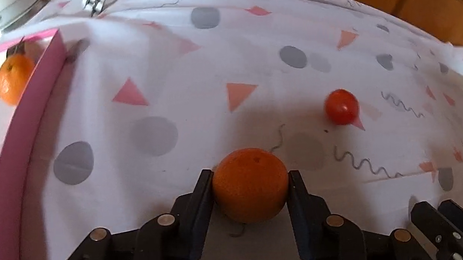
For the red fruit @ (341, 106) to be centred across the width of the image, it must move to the left.
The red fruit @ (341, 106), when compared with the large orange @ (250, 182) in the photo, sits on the right.
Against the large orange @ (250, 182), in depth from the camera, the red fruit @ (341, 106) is farther.
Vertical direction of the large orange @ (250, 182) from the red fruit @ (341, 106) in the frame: down
